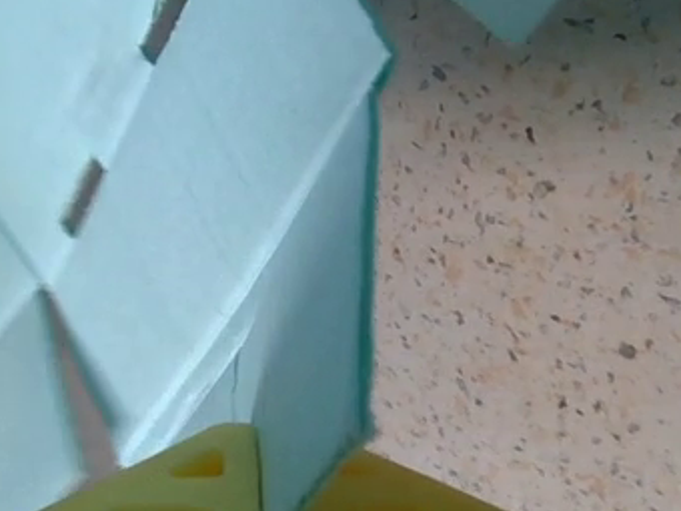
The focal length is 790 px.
In this photo, of the spot at pixel (339, 57) and the spot at pixel (85, 31), the one closer to the camera is the spot at pixel (339, 57).
In this photo, of the spot at pixel (643, 239) and the spot at pixel (169, 453), the one closer to the camera is the spot at pixel (169, 453).
In this photo, of the spot at pixel (85, 255) and the spot at pixel (305, 67), the one closer to the camera is the spot at pixel (305, 67).
Judging by eye, the spot at pixel (237, 137) is 0.113 m from the camera.
The distance separating the spot at pixel (643, 239) and the spot at pixel (85, 255) is roughly 0.108 m.
